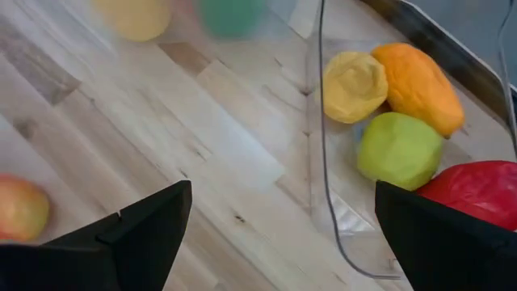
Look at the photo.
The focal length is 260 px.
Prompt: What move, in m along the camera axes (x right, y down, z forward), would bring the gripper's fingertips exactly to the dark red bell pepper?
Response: (0.157, 0.013, 0.092)

